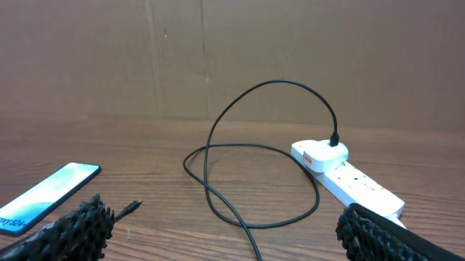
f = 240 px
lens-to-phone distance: 34.7 centimetres
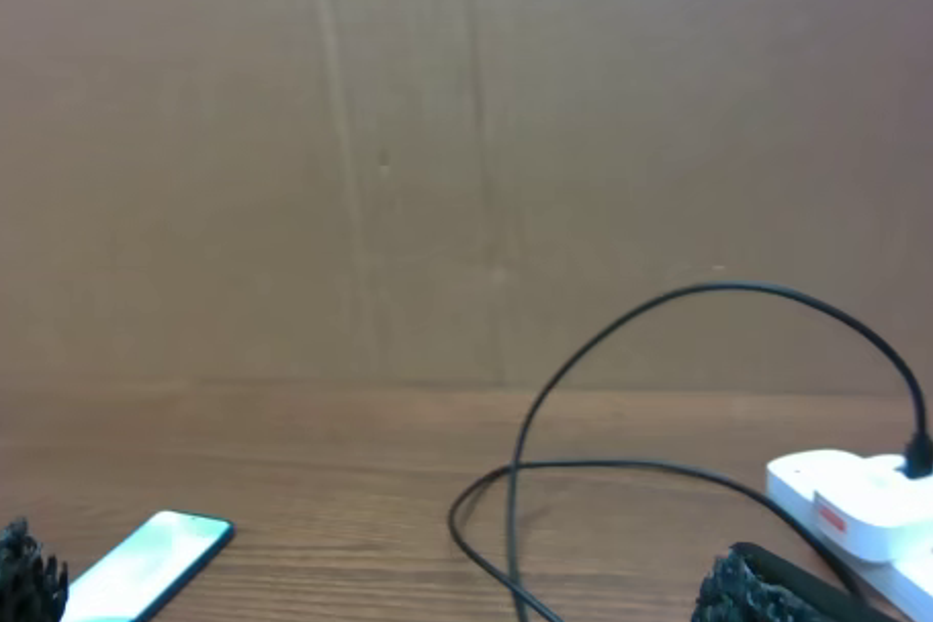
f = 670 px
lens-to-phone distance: 44.4 centimetres
